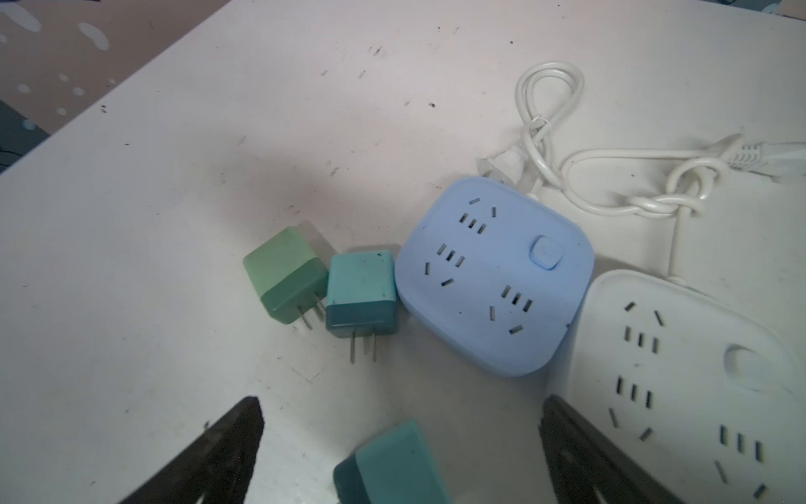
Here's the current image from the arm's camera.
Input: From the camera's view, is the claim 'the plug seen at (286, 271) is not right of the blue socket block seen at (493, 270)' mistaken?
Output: no
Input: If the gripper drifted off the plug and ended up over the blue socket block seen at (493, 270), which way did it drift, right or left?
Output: right
